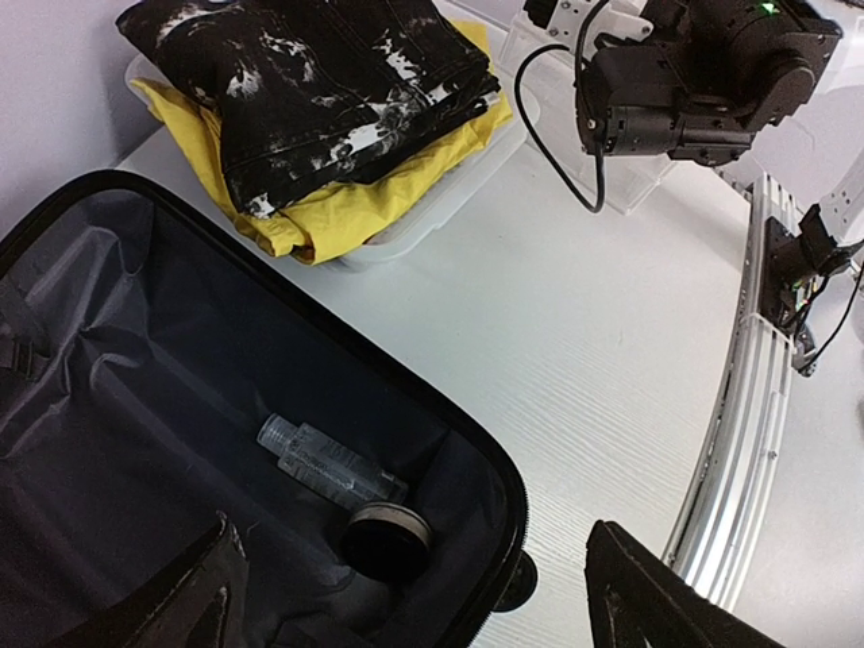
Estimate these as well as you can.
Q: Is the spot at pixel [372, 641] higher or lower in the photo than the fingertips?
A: lower
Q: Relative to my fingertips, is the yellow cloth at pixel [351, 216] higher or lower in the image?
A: higher
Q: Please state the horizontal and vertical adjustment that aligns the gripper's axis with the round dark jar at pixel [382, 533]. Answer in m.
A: 0.023 to the left, 0.166 down
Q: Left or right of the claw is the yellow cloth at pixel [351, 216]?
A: left
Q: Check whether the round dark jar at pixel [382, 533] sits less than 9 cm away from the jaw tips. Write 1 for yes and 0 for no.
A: 0
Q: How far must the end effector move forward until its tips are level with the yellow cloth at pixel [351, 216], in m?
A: 0.236
